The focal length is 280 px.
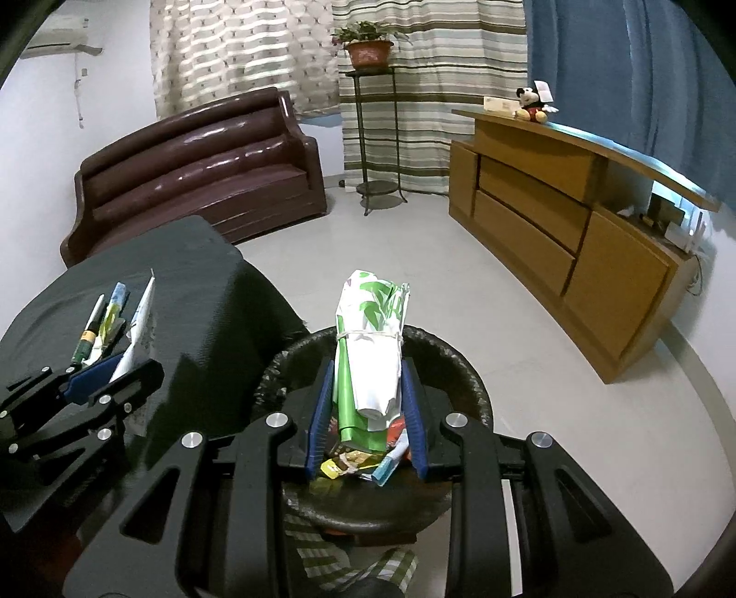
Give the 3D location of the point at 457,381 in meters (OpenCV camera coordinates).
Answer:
(0.098, 0.092, 0.298)

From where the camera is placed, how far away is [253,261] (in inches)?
58.43

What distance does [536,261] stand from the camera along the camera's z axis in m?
0.98

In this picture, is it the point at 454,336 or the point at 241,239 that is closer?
the point at 454,336

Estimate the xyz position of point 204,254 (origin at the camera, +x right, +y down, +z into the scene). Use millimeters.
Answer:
(-266, -71, 400)

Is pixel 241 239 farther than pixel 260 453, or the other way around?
pixel 241 239

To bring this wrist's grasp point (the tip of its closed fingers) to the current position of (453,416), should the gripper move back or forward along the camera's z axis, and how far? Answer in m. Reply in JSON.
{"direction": "back", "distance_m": 0.051}

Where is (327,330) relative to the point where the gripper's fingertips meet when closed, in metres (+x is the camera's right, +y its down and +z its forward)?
(-0.053, 0.002, 0.217)

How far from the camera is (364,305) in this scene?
12.9 cm

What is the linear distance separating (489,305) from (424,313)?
0.887 ft

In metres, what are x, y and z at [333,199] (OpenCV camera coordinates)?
(-0.270, -0.751, 2.066)

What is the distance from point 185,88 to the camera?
1.45 meters

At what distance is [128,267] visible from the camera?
0.38 m

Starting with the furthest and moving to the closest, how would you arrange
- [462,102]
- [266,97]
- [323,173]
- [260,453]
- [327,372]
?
[323,173], [266,97], [462,102], [327,372], [260,453]

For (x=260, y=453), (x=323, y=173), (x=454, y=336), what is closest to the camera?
(x=260, y=453)

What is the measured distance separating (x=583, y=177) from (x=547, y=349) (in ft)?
1.95

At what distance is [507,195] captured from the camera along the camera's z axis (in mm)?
1054

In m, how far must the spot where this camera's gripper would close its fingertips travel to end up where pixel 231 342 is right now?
0.17

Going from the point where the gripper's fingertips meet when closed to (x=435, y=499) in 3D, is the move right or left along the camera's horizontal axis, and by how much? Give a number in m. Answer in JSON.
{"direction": "right", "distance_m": 0.053}

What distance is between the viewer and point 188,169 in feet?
5.31

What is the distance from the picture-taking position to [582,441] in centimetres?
57.3

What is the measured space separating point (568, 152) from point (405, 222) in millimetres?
1119

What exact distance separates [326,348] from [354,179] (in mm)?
2041

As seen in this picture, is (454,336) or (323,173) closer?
(454,336)

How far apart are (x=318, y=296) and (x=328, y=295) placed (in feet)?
0.14

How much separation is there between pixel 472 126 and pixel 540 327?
1348mm

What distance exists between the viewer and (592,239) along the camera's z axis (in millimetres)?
660
